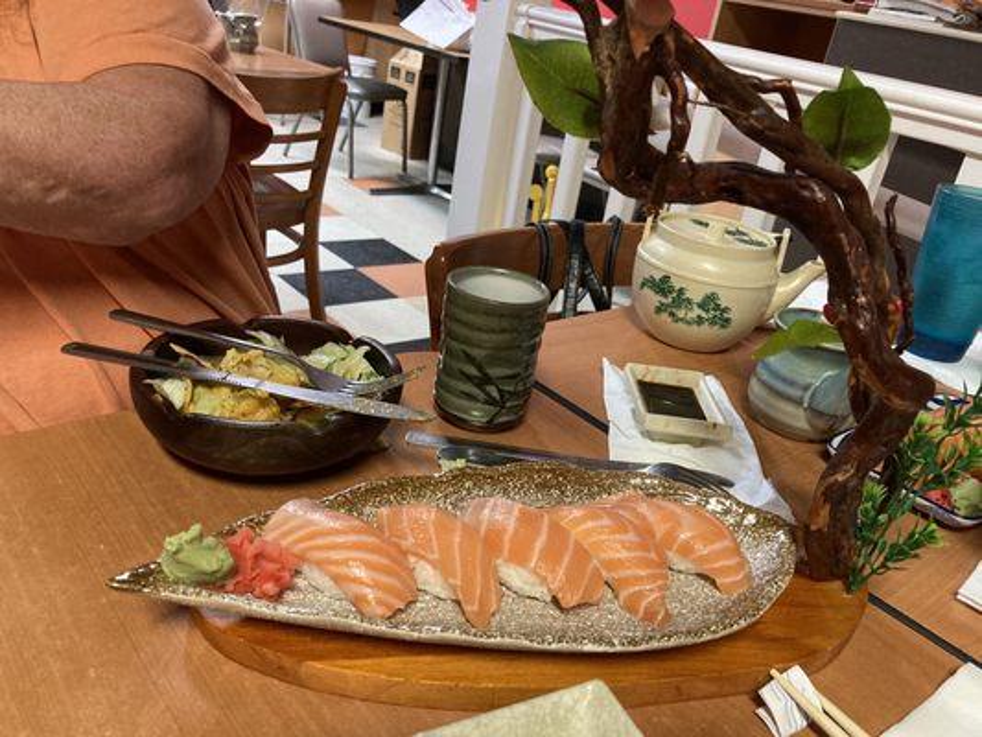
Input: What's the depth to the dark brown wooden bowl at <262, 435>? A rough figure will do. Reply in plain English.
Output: The distance from the camera to the dark brown wooden bowl at <262, 435> is 706 mm.
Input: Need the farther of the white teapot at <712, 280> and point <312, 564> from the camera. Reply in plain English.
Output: Looking at the white teapot at <712, 280> and point <312, 564>, the one further back is the white teapot at <712, 280>.
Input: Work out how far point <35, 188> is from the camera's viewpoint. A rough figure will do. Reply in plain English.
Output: The camera depth at point <35, 188> is 748 mm.
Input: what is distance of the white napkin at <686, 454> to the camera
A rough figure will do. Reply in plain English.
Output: From where the picture was taken, the white napkin at <686, 454> is about 852 mm away.
